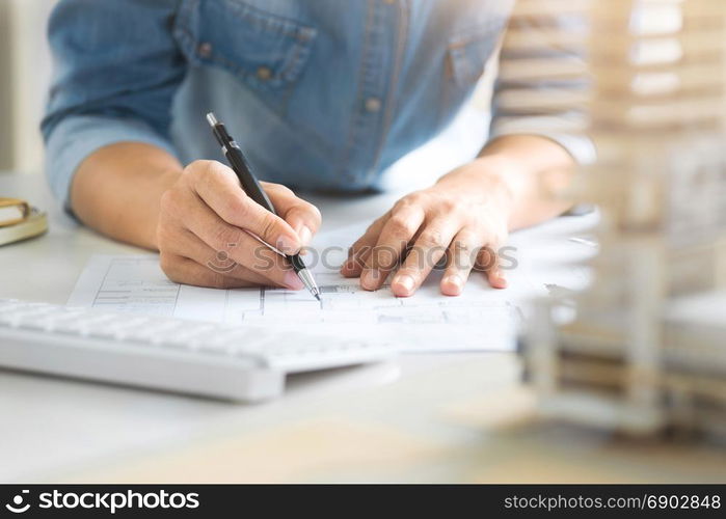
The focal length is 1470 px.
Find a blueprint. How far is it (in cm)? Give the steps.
Pixel: (334, 304)
Endpoints: (73, 292), (575, 283)
Apparent size = √((575 - 73)² + (292 - 283)²) = 502 px
True size ≈ 36.0 cm
Distance = focal length × true size / apparent size = 1470 × 36.0 / 502 = 105.4 cm
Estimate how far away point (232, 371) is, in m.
0.85
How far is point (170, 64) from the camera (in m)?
1.49
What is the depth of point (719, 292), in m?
0.77
